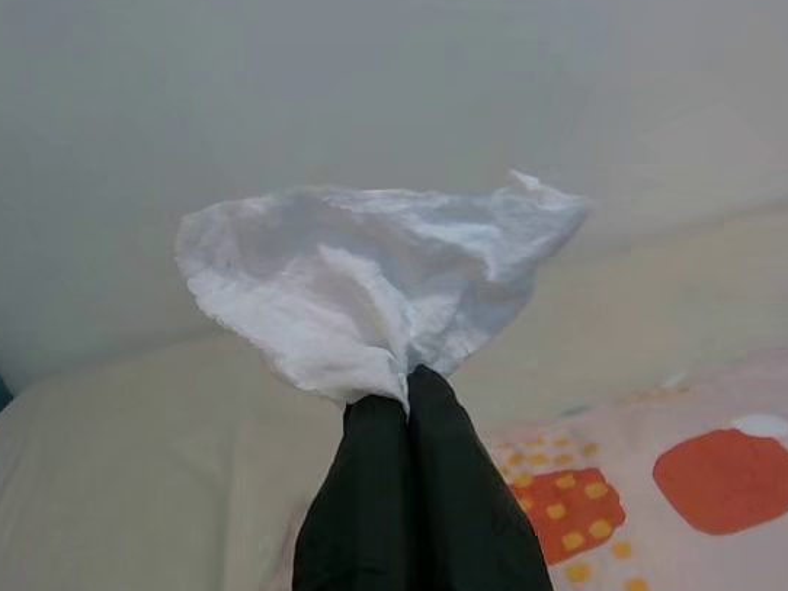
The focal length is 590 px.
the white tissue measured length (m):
0.066
